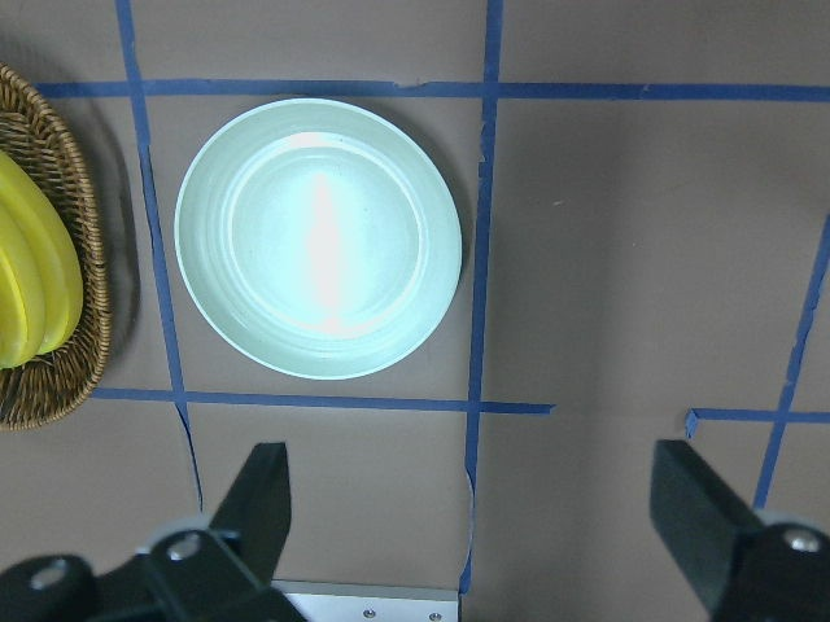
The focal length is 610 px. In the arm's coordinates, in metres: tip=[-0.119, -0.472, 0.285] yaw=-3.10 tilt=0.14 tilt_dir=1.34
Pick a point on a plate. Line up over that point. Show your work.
Plate: at (318, 232)
Spot straight below the gripper: (464, 229)
Gap right in the image ≈ -0.103 m
Gap up in the image ≈ 0.000 m
Image right, in the arm's axes = (cos(yaw), sin(yaw)) = (cos(-3.10), sin(-3.10)) = (-0.999, -0.042)
Image up, in the arm's axes = (-sin(yaw), cos(yaw)) = (0.042, -0.999)
Move = gap right × image right + gap up × image up = -0.103 × (-0.999, -0.042) + 0.000 × (0.042, -0.999) = (0.103, 0.004) m
Goal = tip + move = (-0.119, -0.472) + (0.103, 0.004) = (-0.016, -0.468) m
Length of the move = √(0.103² + 0.004²) = 0.103 m
Already lined up (within 0.02 m)? 0.103 ≥ 0.02, so no
